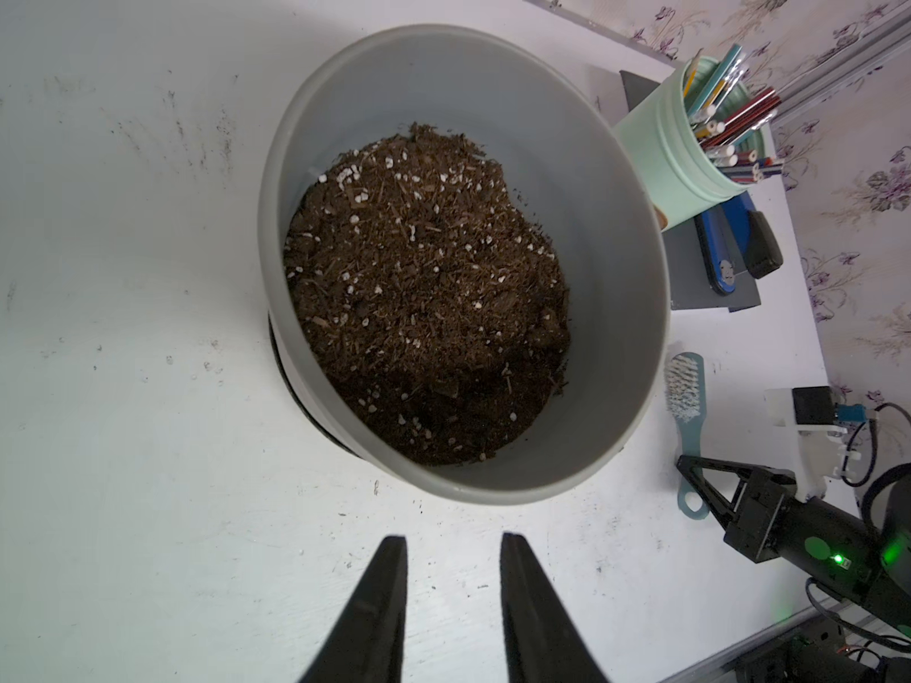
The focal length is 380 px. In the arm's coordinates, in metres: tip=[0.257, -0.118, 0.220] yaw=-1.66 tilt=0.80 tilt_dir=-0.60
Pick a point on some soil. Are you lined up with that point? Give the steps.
Soil: pixel (426, 283)
Where the gripper would land if lowered straight down: (329, 468)
Error right in the picture ≈ 0.035 m
Error up in the picture ≈ 0.106 m
Picture right, in the arm's axes = (cos(yaw), sin(yaw)) = (cos(-1.66), sin(-1.66)) = (-0.089, -0.996)
Picture up, in the arm's axes = (-sin(yaw), cos(yaw)) = (0.996, -0.089)
Move = error right · picture right + error up · picture up = 0.035 · (-0.089, -0.996) + 0.106 · (0.996, -0.089) = (0.102, -0.044) m
Target = tip + move = (0.257, -0.118) + (0.102, -0.044) = (0.359, -0.162) m
Distance to move = √(0.102² + (-0.044)²) = 0.111 m
Lined up (within 0.02 m)? 0.111 ≥ 0.02, so no
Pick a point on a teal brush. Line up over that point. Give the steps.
Teal brush: pixel (685, 371)
Where the gripper would land if lowered straight down: (329, 468)
Error right in the picture ≈ 0.381 m
Error up in the picture ≈ 0.082 m
Picture right, in the arm's axes = (cos(yaw), sin(yaw)) = (cos(-1.66), sin(-1.66)) = (-0.089, -0.996)
Picture up, in the arm's axes = (-sin(yaw), cos(yaw)) = (0.996, -0.089)
Move = error right · picture right + error up · picture up = 0.381 · (-0.089, -0.996) + 0.082 · (0.996, -0.089) = (0.048, -0.387) m
Target = tip + move = (0.257, -0.118) + (0.048, -0.387) = (0.305, -0.505) m
Distance to move = √(0.048² + (-0.387)²) = 0.390 m
Lined up already (within 0.02 m)? 0.390 ≥ 0.02, so no
